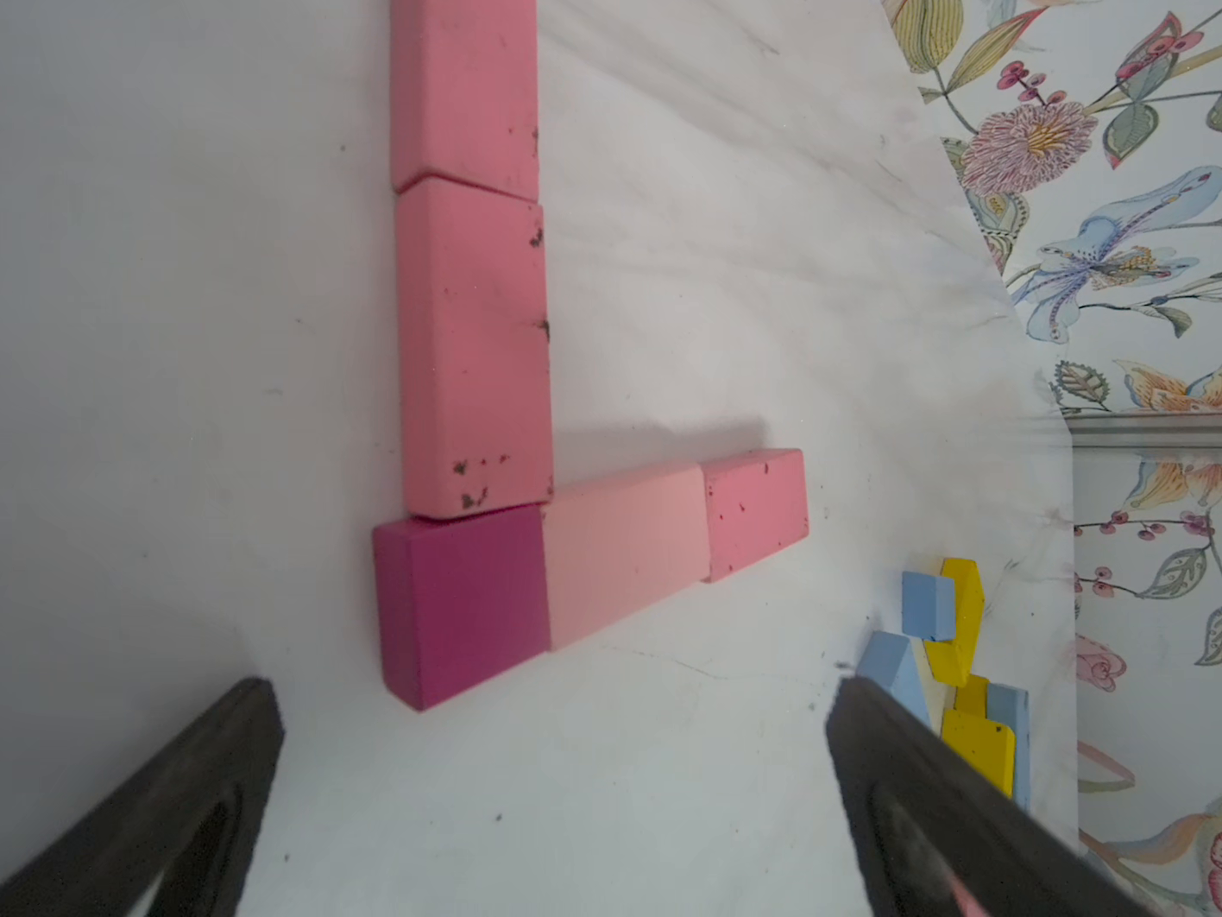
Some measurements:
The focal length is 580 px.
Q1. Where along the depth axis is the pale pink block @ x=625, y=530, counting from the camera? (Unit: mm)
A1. 139 mm

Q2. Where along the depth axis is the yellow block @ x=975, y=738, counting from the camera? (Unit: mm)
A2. 307 mm

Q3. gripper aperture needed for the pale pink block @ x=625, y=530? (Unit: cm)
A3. 3.1 cm

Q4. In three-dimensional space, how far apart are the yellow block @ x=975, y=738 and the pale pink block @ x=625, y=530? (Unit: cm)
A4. 30.1 cm

